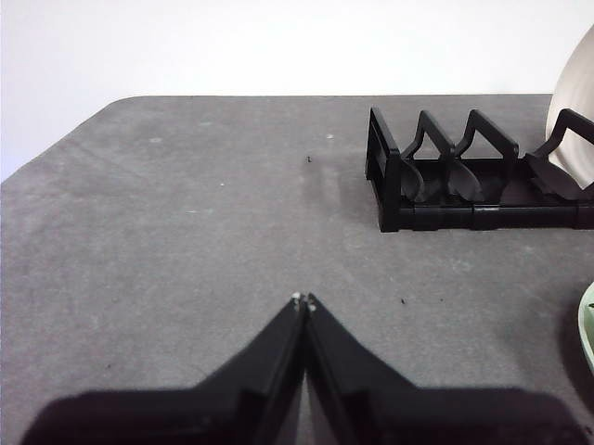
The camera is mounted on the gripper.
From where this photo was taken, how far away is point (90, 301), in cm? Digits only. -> 30.9
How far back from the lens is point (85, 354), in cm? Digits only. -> 26.9
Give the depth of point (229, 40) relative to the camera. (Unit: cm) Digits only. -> 69.1
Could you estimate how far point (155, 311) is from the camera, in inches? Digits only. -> 11.8
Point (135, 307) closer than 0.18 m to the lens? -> no
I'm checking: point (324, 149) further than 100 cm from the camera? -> no
